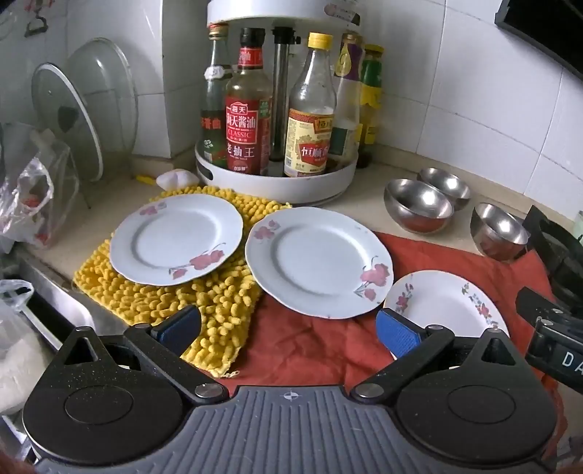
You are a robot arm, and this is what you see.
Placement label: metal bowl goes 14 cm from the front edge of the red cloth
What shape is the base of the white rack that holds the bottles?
Round

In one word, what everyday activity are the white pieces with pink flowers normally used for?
Eating

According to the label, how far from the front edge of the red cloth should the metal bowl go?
The metal bowl should go 14 cm from the front edge of the red cloth.

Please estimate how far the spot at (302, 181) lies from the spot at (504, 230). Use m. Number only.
0.360

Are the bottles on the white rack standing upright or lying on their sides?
The bottles are standing upright.

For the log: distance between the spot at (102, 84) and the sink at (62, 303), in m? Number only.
0.338

